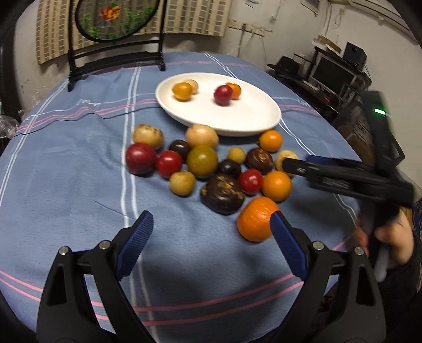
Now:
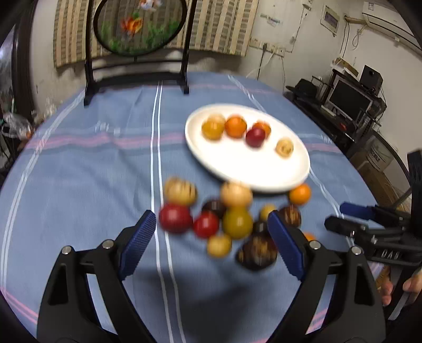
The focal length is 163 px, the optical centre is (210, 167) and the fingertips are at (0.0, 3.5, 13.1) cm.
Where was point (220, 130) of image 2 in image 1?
[188, 90]
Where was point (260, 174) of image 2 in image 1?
[228, 121]
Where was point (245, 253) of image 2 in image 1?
[209, 190]
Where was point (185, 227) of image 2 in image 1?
[150, 165]
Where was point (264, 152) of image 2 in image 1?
[233, 106]
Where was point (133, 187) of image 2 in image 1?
[107, 142]
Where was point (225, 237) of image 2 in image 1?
[189, 174]
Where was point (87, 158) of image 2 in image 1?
[69, 127]
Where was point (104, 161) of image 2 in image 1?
[84, 127]
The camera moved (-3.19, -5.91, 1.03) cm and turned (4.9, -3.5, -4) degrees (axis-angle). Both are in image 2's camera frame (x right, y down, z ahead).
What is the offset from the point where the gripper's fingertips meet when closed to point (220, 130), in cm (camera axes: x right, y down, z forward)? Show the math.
Same point in image 1: (188, 90)
Lens distortion: too large to triangulate
Depth ≈ 29.8 cm
Right of the camera = (x − centre x) × depth / focal length = (220 − 210) × 29.8 / 163 = 1.8 cm
Down from the camera = (y − centre y) × depth / focal length = (130 − 167) × 29.8 / 163 = -6.8 cm
Offset = (right, down, depth) − fingertips = (1.8, -6.8, 29.8) − (0.0, 3.5, 13.1) = (1.8, -10.3, 16.7) cm
Would the fingertips close on that exact spot? no
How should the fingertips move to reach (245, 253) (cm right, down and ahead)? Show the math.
Same point in image 1: (209, 190)
Lens distortion: too large to triangulate
Depth ≈ 15.9 cm
Right of the camera ≈ 3.8 cm
Down from the camera ≈ 9.5 cm
Offset = (right, down, depth) − fingertips = (3.8, 9.5, 15.9) − (0.0, 3.5, 13.1) = (3.8, 6.0, 2.8) cm
Would the fingertips close on that exact spot? no
